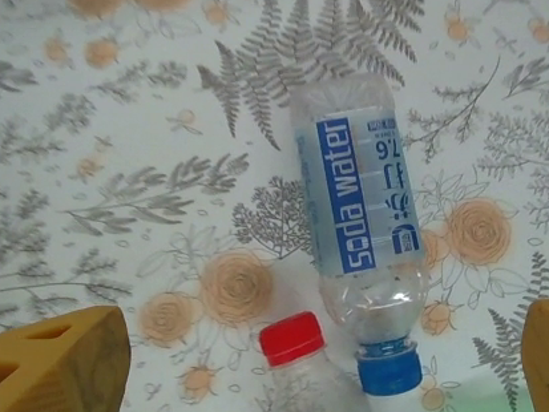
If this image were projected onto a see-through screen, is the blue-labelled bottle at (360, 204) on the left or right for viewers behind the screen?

Left

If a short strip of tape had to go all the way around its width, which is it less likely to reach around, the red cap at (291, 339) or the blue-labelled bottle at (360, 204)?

The blue-labelled bottle

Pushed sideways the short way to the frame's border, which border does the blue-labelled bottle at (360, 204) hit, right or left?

Right

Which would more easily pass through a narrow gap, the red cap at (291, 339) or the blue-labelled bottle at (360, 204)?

The red cap

